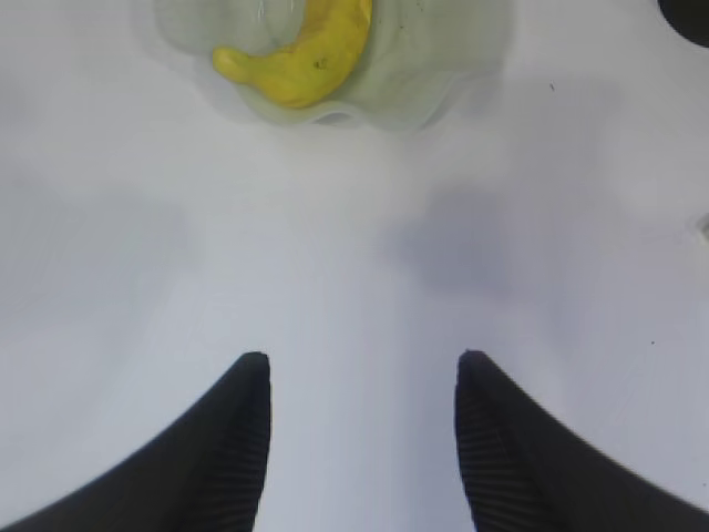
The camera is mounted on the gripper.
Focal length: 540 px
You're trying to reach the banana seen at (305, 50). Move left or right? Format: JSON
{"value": "left"}
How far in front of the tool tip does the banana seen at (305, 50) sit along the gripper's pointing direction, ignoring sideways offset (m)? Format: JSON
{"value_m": 0.220}
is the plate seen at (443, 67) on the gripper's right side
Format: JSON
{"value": true}
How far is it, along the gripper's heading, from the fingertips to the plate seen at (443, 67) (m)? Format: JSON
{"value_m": 0.283}
